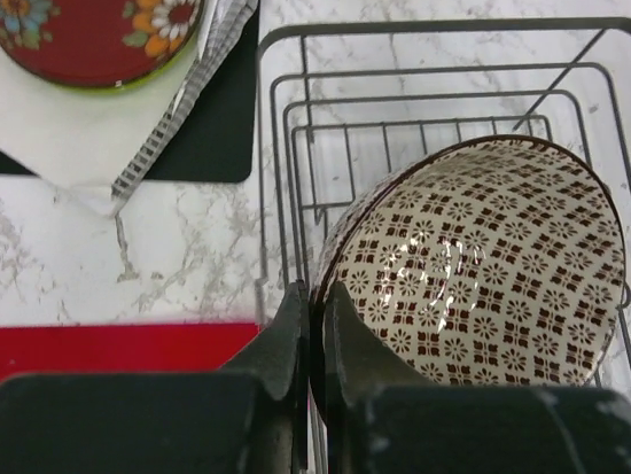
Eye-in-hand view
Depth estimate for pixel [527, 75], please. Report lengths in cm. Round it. Close to 39 cm.
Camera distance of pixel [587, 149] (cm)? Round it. 38 cm or so.
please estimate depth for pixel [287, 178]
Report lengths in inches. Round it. I'd estimate 14 in.
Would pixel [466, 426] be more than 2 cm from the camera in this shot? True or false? True
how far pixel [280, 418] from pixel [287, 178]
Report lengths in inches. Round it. 13 in
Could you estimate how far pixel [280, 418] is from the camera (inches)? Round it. 2 in, roughly.
